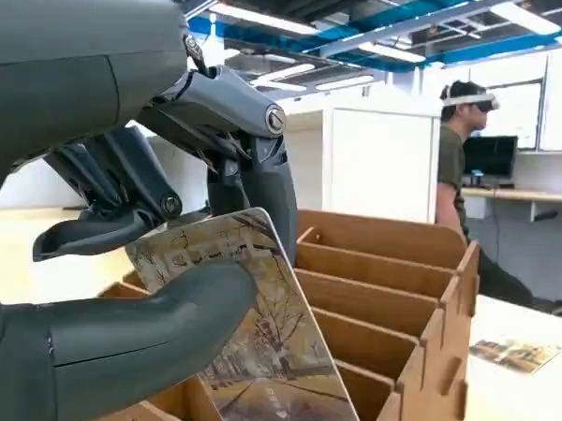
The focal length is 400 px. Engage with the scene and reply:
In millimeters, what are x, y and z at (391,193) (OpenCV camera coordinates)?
(136, -21, 507)

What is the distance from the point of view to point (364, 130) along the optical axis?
1.547ft

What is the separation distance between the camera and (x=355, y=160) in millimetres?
471

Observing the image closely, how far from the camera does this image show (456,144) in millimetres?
1622

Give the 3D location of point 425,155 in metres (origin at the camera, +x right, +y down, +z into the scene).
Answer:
(0.186, -0.071, 0.533)

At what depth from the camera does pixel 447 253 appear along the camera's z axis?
233 millimetres

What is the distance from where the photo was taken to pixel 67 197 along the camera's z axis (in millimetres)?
1513

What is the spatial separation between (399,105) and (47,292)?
0.510 metres

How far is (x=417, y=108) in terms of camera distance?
513 mm

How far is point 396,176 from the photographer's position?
1.669ft

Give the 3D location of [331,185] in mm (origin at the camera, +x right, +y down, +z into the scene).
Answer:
(55, -28, 458)

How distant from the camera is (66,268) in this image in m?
0.636

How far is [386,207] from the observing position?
50.5 centimetres
